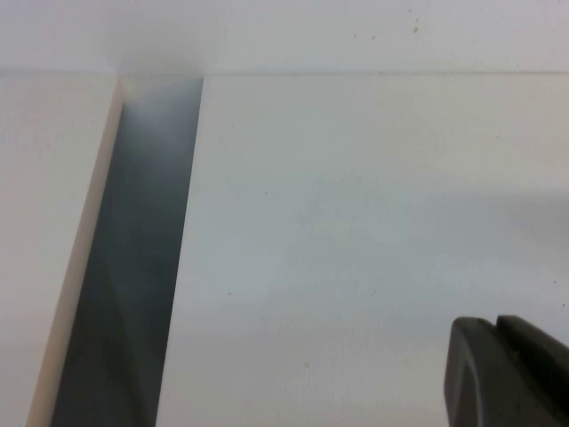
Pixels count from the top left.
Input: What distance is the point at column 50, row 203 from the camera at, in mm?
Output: 414 mm
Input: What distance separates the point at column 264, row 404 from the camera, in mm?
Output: 285 mm
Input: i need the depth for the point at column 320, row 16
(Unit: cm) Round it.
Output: 54 cm
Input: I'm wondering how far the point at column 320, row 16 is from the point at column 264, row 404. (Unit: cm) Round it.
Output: 40 cm
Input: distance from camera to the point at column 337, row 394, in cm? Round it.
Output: 29 cm
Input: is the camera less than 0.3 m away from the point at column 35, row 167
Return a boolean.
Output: false
